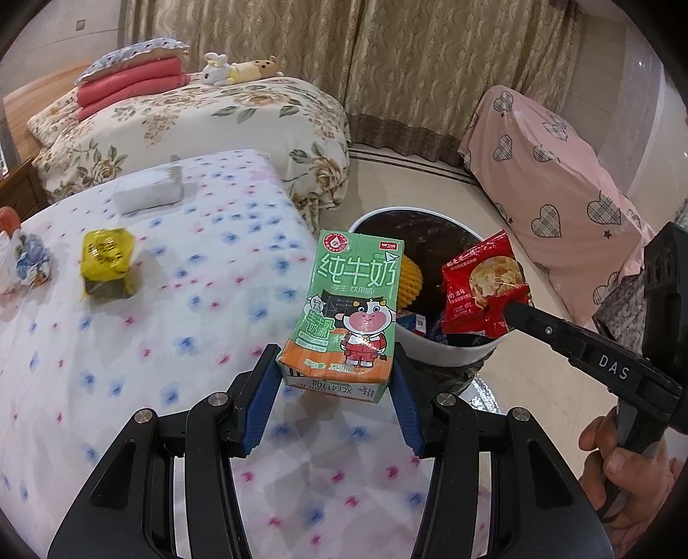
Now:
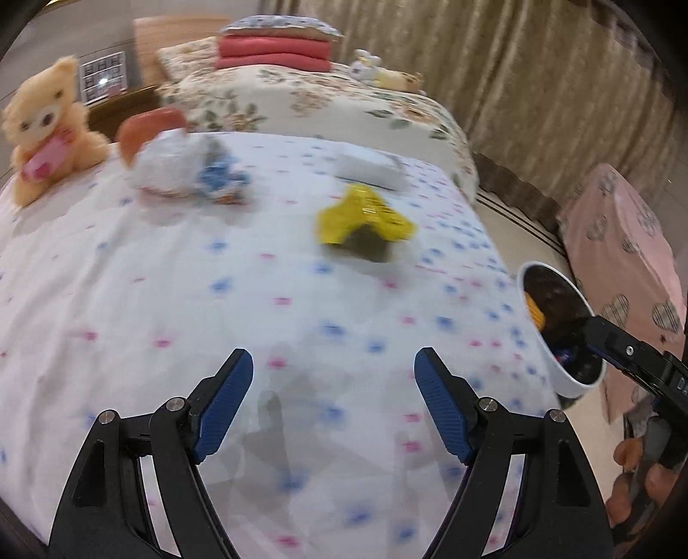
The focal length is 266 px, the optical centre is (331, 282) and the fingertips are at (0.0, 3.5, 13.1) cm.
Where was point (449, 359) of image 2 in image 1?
[184, 387]
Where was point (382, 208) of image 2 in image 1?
[105, 247]
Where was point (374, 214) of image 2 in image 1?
[96, 257]
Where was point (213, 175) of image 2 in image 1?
[22, 266]
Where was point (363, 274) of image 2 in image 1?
[113, 316]
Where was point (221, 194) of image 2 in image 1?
[30, 280]
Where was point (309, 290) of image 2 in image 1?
[74, 347]
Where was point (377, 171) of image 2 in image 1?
[149, 193]
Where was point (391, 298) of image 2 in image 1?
[133, 333]
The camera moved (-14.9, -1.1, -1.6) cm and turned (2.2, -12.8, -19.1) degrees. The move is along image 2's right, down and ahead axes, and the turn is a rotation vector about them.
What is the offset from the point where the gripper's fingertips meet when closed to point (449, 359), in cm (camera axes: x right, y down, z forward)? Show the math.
Match in image 1: (184, 387)
Lens distortion: too large to triangulate
Depth by eye ≈ 15.9 cm
Right of the camera ≈ 7.9 cm
Down from the camera ≈ 5.1 cm
Offset = (right, down, depth) − fingertips = (7.9, 5.1, 15.9) − (0.0, 3.5, 13.1) = (7.9, 1.6, 2.8) cm
Is that point where the fingertips would close? no
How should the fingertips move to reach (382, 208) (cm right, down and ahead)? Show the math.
Match in image 1: (105, 247)
Lens distortion: too large to triangulate
Depth by eye ≈ 18.5 cm
Right of the camera ≈ 3.7 cm
Down from the camera ≈ -5.4 cm
Offset = (right, down, depth) − fingertips = (3.7, -5.4, 18.5) − (0.0, 3.5, 13.1) = (3.7, -8.9, 5.4) cm
Is that point where the fingertips would close? no
